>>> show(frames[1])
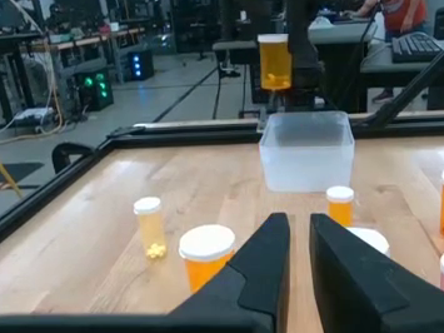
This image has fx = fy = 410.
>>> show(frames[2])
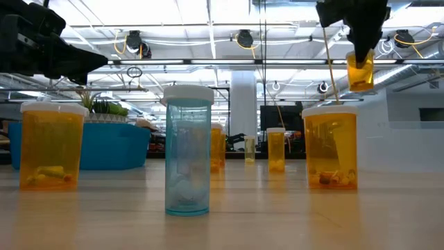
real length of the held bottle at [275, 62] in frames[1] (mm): 78
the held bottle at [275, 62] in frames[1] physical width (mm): 42
